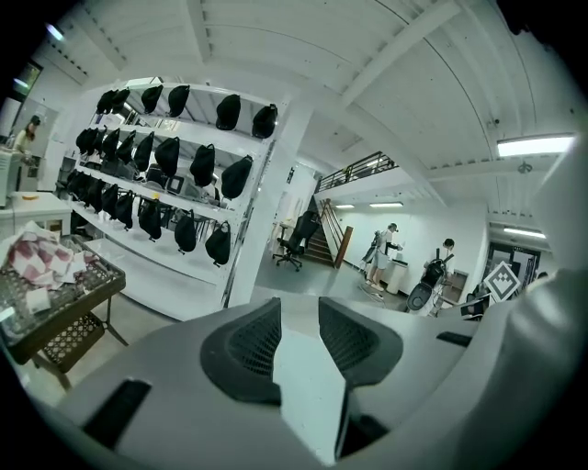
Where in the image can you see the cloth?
(44,260)

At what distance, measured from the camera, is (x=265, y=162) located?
128.4 centimetres

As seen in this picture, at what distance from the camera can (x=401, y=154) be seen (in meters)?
1.636

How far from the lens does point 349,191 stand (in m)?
4.275

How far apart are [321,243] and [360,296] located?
2.303 meters

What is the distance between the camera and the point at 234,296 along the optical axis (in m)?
1.297

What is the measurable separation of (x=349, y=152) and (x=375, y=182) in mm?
4092

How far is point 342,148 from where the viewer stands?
632.3cm

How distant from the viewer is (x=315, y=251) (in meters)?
3.952

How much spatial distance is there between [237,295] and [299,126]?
1915 millimetres

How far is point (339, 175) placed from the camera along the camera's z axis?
5.490 metres

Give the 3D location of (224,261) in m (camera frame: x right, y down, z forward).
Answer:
(-0.432, 0.173, 0.779)

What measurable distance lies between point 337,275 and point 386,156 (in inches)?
140.81

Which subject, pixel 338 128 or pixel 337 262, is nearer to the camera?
pixel 337 262

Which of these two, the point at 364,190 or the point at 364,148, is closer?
the point at 364,190

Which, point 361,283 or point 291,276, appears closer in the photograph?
point 291,276

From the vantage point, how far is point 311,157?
22.323 ft

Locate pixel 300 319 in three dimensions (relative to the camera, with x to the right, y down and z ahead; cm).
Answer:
(6.0, 107.5, 153.9)
